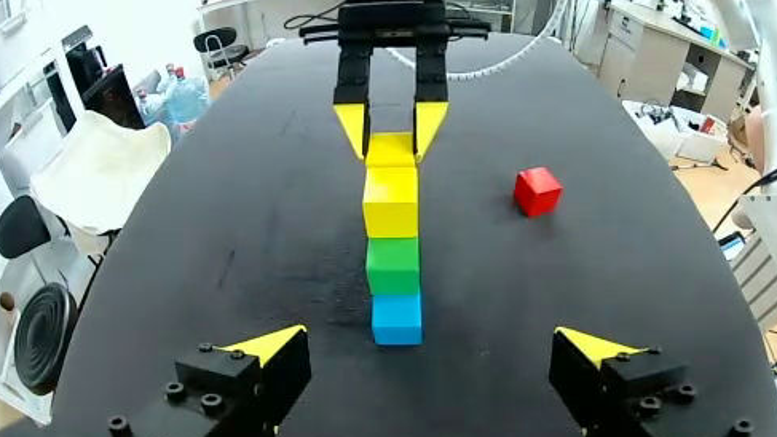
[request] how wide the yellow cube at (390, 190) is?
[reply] 0.030 m.
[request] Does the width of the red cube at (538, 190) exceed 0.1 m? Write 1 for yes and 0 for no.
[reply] 0
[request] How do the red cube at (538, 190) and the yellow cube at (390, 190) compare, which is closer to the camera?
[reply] The yellow cube.
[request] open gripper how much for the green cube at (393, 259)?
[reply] 0.030 m.
